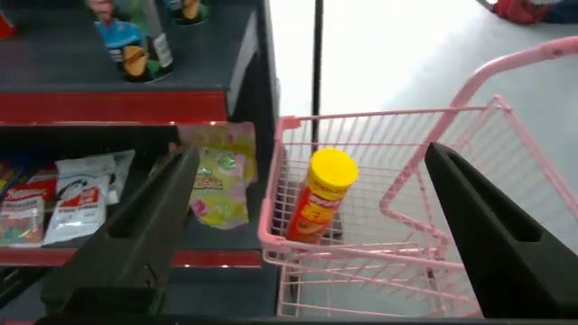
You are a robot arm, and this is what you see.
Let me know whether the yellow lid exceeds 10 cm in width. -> No.
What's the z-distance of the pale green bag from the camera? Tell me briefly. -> Relative to the camera, the pale green bag sits at a depth of 60.8 cm.
